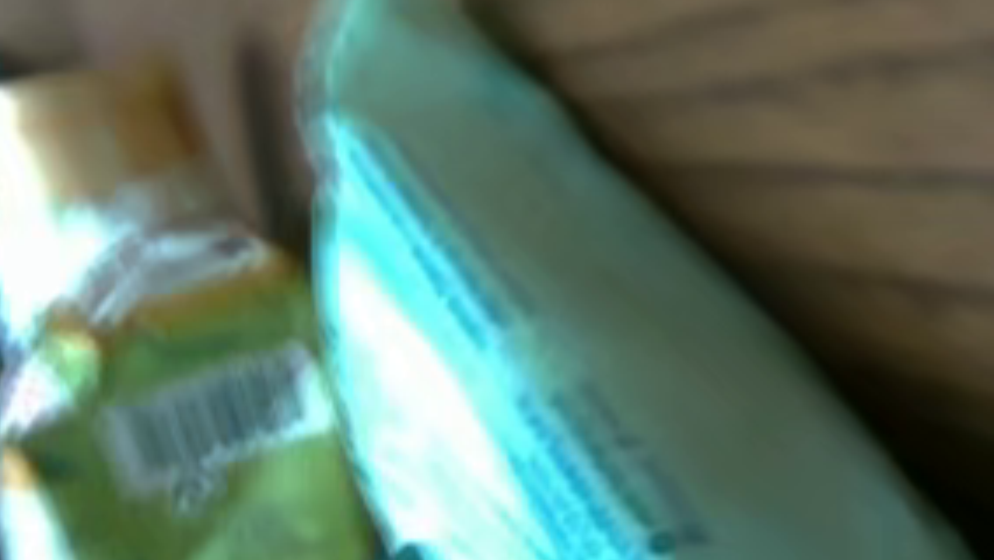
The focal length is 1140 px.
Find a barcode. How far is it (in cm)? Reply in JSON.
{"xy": [243, 407], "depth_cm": 21.4}
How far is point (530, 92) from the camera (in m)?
0.131
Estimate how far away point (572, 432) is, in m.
0.088
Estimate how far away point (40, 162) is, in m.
0.238
